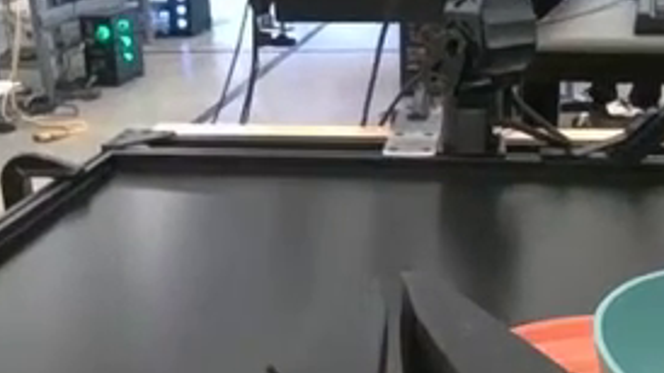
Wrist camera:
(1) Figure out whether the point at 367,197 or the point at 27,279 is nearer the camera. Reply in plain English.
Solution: The point at 27,279 is nearer the lens.
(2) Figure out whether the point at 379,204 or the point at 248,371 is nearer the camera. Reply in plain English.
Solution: The point at 248,371 is nearer the lens.
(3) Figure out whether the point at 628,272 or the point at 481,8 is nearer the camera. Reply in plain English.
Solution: The point at 628,272 is nearer the lens.
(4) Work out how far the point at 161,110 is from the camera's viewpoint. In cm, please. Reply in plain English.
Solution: The camera is 461.0 centimetres from the point at 161,110.
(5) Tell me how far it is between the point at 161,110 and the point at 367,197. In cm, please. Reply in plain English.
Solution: Looks like 405.4 centimetres.
